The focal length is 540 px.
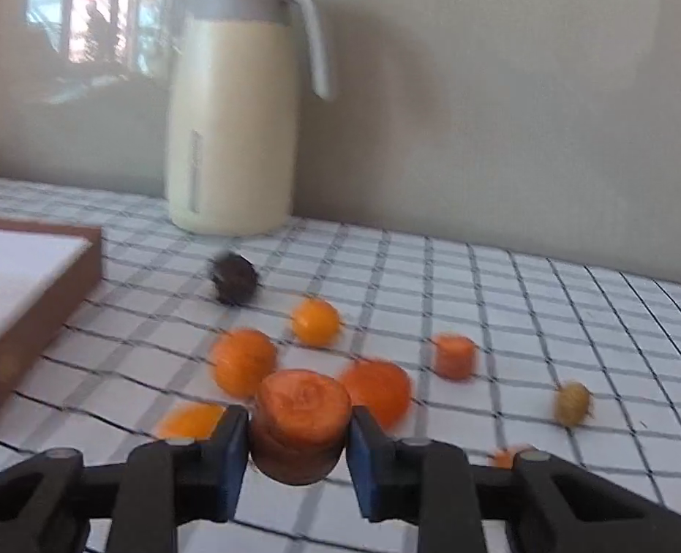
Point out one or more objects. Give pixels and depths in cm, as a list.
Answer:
- carrot chunk (301, 426): 12.3 cm
- cream jug (231, 115): 49.5 cm
- small greenish fruit (573, 404): 30.0 cm
- dark fruit (235, 278): 40.0 cm

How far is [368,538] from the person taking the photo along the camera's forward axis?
219 mm

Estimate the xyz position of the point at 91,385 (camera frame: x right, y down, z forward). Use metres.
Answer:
(-0.145, 0.063, 0.293)

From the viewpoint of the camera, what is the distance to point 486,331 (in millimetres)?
418

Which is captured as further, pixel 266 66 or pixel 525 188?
pixel 525 188

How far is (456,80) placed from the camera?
58.5cm

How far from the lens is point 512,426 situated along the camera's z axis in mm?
307

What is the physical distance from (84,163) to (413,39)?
1.528 feet

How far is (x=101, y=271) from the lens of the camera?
0.410 metres

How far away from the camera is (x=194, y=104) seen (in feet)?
1.629

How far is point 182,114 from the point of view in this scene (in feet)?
1.658

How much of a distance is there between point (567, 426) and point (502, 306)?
0.177 meters

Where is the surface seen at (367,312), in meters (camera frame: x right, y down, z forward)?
(0.021, 0.028, 0.426)

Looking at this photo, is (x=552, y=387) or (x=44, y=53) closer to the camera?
(x=552, y=387)

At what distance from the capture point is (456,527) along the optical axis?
0.224 feet

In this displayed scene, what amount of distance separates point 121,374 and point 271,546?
15.2 centimetres

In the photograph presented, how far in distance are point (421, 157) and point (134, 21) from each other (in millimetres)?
403

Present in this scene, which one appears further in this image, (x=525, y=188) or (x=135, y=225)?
(x=525, y=188)
